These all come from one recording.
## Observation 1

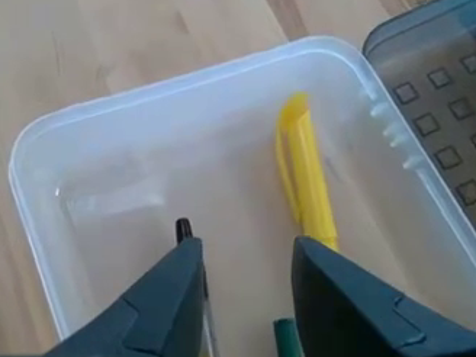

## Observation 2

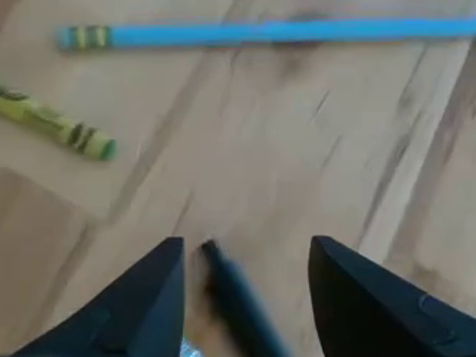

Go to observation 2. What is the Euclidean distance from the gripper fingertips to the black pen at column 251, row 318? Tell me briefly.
0.053 meters away.
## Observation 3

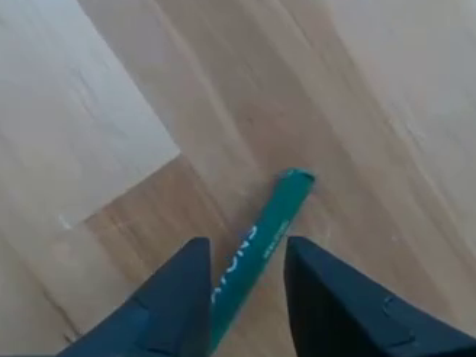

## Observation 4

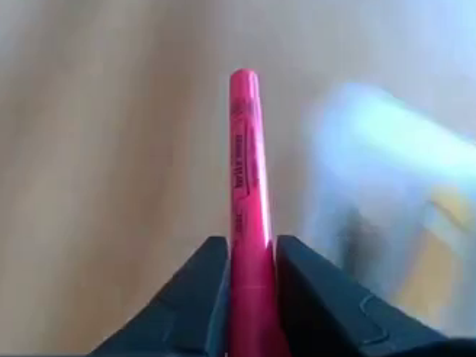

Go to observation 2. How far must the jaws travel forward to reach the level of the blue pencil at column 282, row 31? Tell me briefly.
Roughly 0.100 meters.
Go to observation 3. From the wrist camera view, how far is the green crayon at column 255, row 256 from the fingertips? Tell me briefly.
Estimated at 0.018 meters.
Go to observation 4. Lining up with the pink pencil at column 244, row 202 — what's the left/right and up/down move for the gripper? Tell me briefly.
Correction is 0.001 meters to the left and 0.013 meters up.
